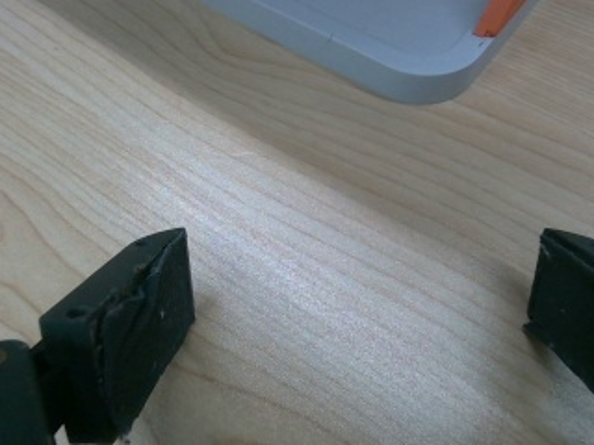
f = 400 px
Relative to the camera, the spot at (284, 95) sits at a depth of 5.3 inches.
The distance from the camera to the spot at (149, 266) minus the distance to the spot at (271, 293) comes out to -1.2 inches.
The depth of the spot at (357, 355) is 3.7 inches.
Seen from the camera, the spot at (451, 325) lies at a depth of 3.7 inches.
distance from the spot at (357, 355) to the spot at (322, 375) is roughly 0.4 inches
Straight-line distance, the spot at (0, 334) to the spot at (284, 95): 4.0 inches.
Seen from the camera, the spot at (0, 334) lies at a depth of 4.0 inches.
